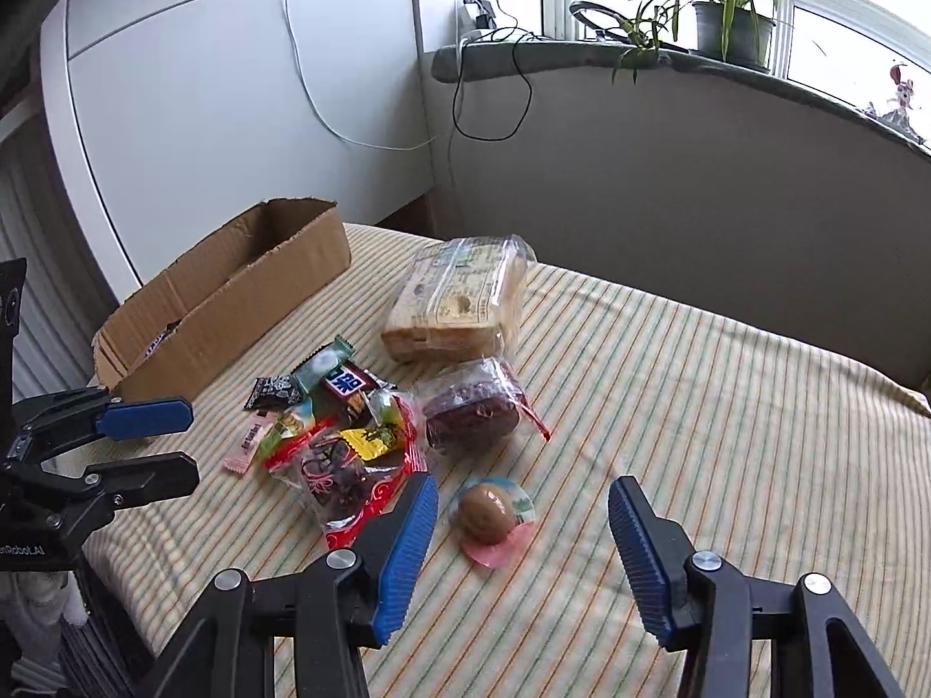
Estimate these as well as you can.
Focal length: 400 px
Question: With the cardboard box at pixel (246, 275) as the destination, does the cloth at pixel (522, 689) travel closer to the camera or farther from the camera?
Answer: farther

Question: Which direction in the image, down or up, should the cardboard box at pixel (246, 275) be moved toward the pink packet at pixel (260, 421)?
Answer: down

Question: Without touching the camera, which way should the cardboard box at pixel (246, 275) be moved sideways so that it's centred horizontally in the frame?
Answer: right

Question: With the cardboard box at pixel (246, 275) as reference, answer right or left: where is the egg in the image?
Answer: right

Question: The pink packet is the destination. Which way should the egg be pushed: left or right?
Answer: left

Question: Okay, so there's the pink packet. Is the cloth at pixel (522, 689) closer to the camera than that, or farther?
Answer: closer

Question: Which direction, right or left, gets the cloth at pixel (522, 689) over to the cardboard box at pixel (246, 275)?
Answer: left

